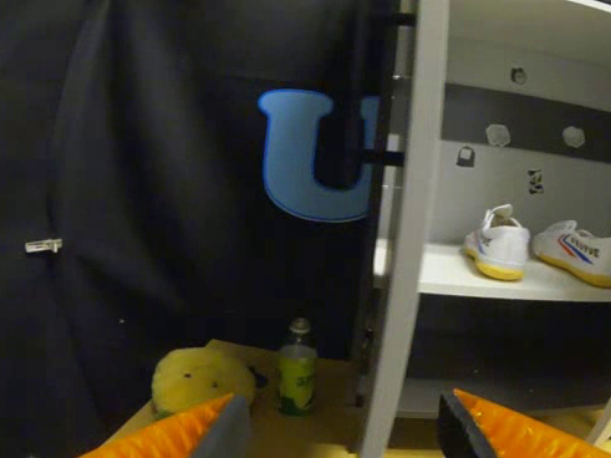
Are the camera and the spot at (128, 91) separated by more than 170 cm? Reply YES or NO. NO
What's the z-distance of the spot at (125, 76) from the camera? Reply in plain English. It's about 81.2 cm away.
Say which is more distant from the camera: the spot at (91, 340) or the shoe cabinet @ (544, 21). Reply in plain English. The spot at (91, 340) is further.
